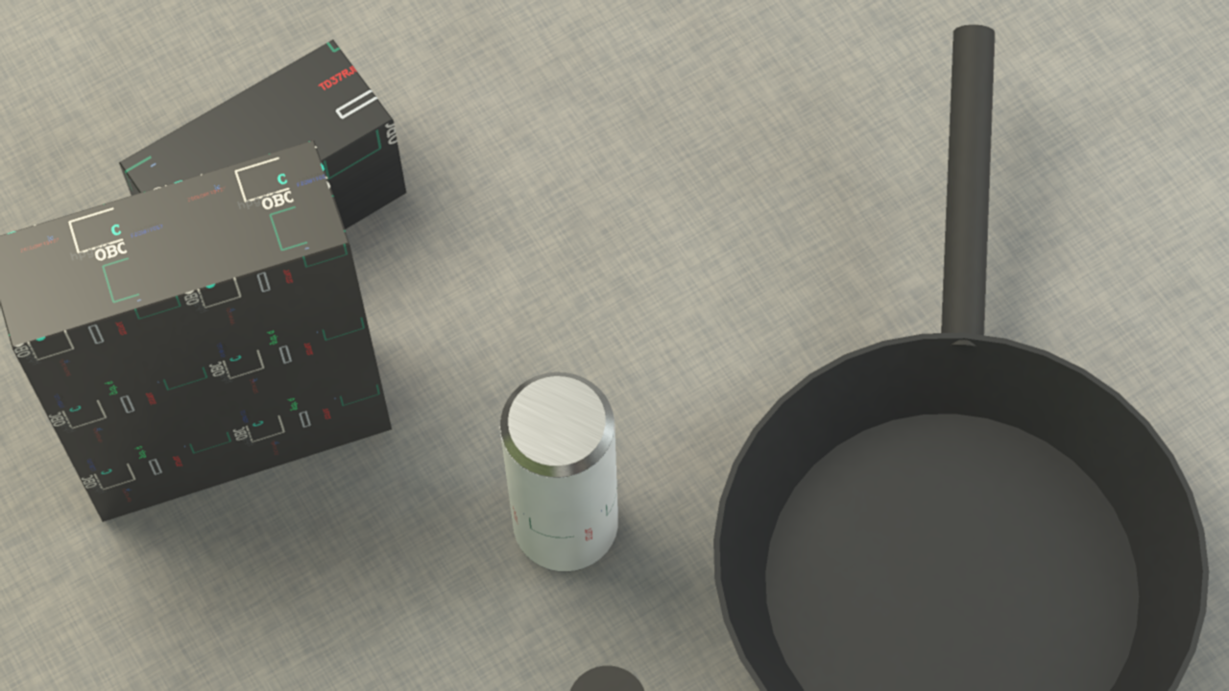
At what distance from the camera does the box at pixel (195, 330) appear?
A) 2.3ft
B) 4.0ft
B) 4.0ft
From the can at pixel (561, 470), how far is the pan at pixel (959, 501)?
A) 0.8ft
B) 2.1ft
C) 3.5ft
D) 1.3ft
A) 0.8ft
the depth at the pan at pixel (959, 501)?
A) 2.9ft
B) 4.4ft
B) 4.4ft
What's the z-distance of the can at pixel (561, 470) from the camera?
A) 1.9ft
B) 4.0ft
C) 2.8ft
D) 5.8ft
B) 4.0ft
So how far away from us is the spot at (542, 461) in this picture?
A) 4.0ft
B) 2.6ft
A) 4.0ft
